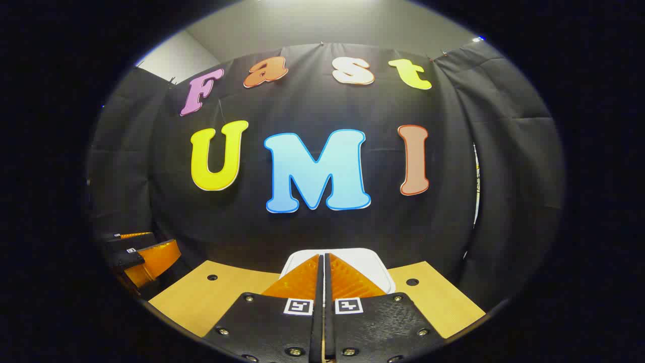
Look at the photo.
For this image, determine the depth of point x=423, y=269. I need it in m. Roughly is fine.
approx. 0.49 m
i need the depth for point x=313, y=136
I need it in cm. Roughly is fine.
approx. 45 cm
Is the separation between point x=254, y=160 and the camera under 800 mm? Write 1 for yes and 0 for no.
1
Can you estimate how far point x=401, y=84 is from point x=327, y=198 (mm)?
approx. 551 mm
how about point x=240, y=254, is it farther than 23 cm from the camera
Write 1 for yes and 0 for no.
1
